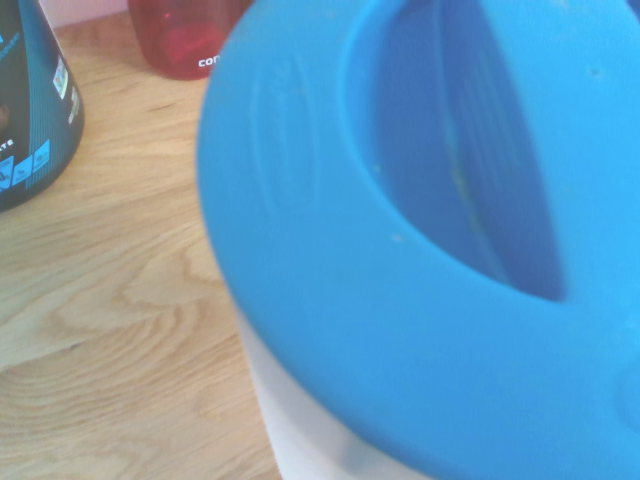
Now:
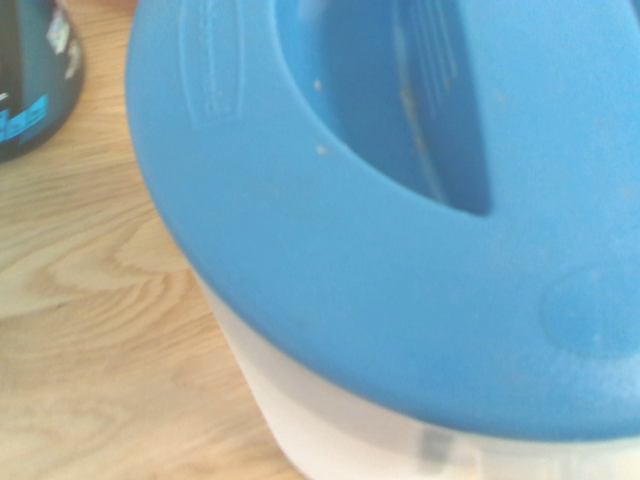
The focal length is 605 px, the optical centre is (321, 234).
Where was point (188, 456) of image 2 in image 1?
out of view
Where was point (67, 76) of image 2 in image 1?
[69, 121]
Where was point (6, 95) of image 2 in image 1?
[12, 142]
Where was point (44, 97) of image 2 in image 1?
[48, 142]
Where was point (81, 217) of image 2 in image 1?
[88, 258]
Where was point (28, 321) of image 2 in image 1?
[42, 365]
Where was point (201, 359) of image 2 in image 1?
[221, 388]
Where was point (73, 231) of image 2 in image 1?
[81, 272]
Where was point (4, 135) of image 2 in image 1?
[9, 182]
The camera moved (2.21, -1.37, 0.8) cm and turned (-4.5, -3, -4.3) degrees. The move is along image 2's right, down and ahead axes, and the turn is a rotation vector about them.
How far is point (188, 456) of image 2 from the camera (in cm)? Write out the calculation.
Match in image 1: out of view, so can't triangulate
Depth ≈ 29.9 cm
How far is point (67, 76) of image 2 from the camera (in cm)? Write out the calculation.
Match in image 1: (69, 121)
Lens distortion: small
Corrected for the turn = (69, 121) rotated by (4.5, 3, 4.3) degrees = (112, 56)
Disparity in x = 112 - 67 = 45 px
Pixels from centre = 112 - 321 = -209 px
Depth = (focal length * move right - pixels from centre * move ahead) / disparity = (605 * 2.21 - (-209) * 0.8) / 45 = (1337.05 - (-167.2)) / 45 = 1504.25 / 45 = 33.4 cm
